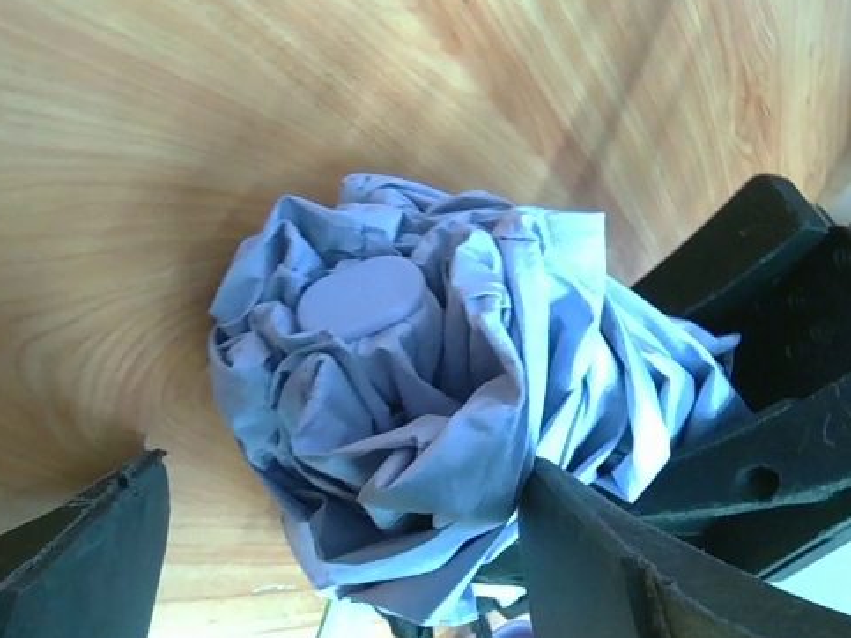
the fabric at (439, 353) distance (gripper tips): 1.3 inches.
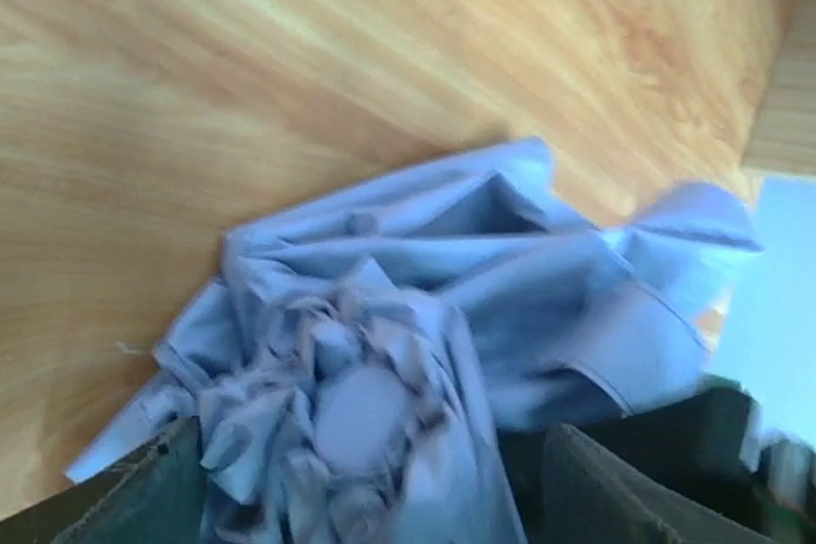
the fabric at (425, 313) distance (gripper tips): 1.1 inches.
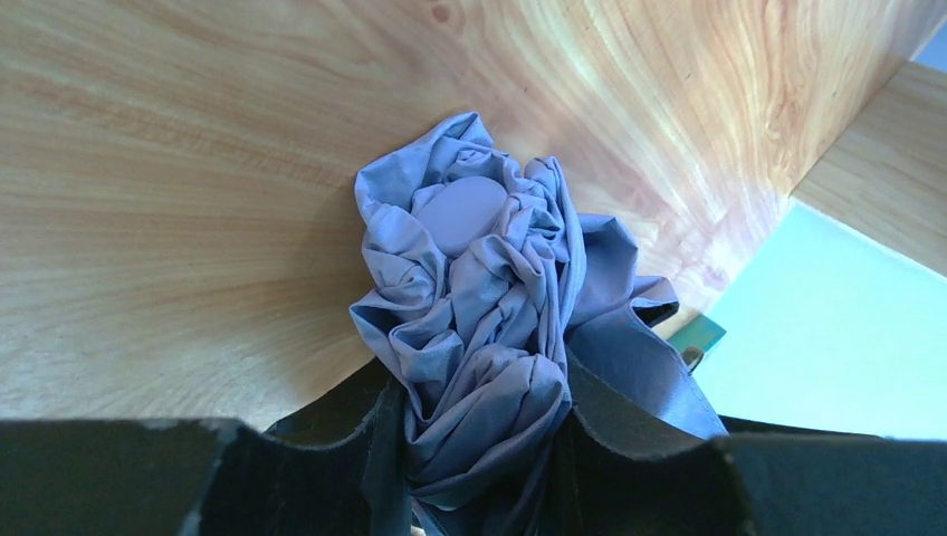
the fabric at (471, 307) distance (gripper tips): 2.2 inches.
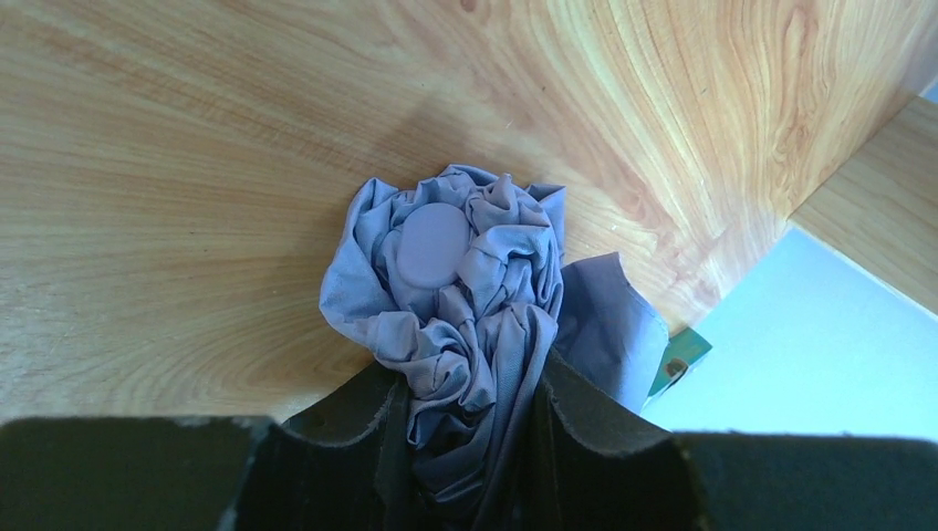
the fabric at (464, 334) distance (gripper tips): 2.0 inches.
